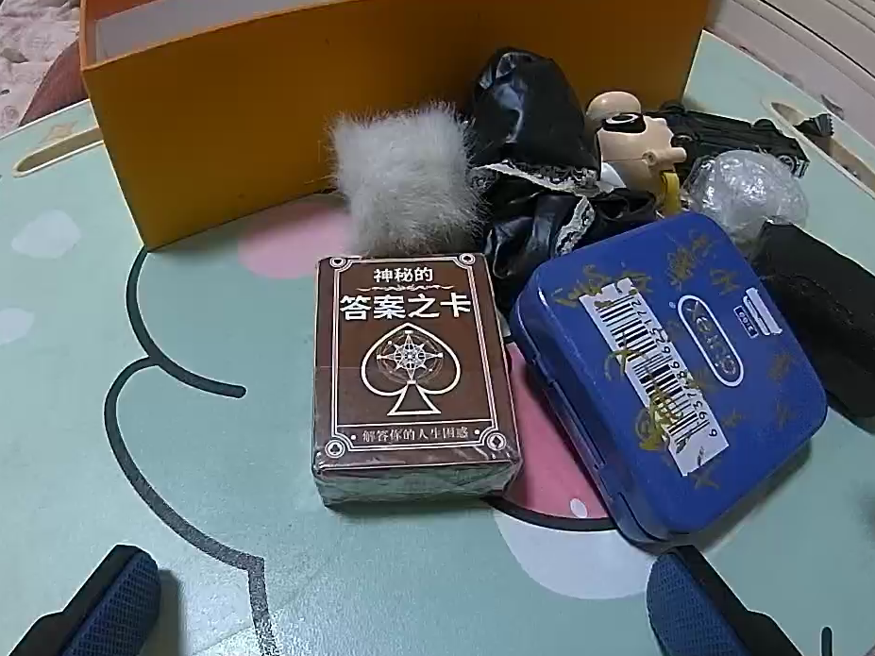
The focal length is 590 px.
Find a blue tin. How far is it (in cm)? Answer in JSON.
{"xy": [674, 374], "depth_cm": 11.5}
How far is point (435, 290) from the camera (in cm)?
13.1
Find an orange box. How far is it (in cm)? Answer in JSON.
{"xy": [223, 58], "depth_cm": 12.8}
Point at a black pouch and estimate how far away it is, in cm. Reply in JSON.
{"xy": [852, 323], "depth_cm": 12.1}
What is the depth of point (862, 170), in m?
0.22
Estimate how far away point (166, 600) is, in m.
0.12
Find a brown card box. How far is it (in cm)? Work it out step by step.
Position in the image: (412, 370)
Endpoints: (316, 381), (507, 371)
Size in pixels = √((507 − 316)² + (381 − 371)²) = 191 px
Physical size ≈ 4.0 cm
Distance = focal length × physical size ÷ size in pixels = 590 × 4.0 ÷ 191 = 12.4 cm
